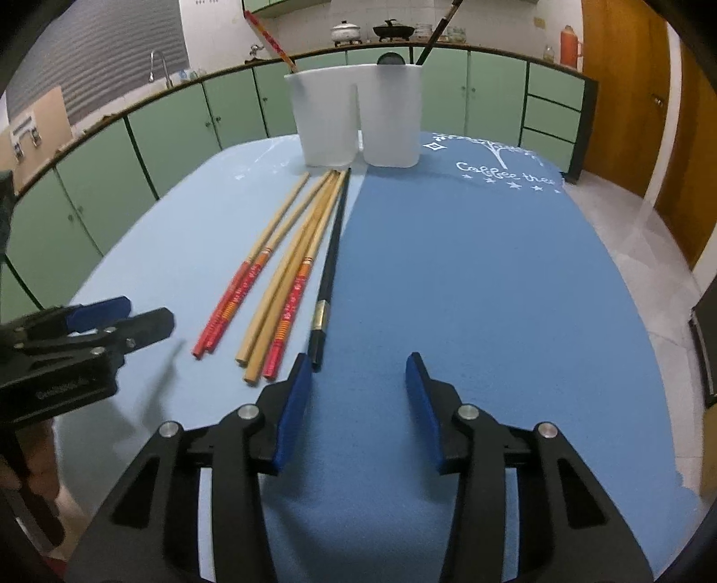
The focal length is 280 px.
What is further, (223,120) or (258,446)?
(223,120)

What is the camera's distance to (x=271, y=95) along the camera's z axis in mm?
1521

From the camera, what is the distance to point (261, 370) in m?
0.134

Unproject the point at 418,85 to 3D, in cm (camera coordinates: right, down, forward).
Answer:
(6.0, -21.1, 21.6)

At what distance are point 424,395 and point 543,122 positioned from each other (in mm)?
1886

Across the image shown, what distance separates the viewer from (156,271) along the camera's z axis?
205 millimetres

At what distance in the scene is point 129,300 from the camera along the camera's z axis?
159 mm

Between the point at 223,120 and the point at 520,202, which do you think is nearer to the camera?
the point at 520,202

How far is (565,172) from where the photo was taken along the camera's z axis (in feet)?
4.276

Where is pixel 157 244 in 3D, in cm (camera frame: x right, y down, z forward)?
(-22.2, -5.4, 23.9)

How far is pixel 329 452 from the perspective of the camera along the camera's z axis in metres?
0.106

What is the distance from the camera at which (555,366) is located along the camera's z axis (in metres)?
0.120

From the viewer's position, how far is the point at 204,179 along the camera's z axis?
34.4 cm

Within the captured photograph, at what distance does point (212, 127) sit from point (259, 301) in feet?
5.350

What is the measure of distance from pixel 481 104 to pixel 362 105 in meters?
1.619

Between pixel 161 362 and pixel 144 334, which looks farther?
pixel 161 362

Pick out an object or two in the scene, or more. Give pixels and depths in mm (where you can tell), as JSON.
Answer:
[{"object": "darker blue mat", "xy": [471, 268], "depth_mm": 173}, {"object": "black chopstick", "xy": [439, 32]}, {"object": "white two-compartment holder", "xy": [358, 117], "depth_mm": 261}]

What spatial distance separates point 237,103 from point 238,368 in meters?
1.835
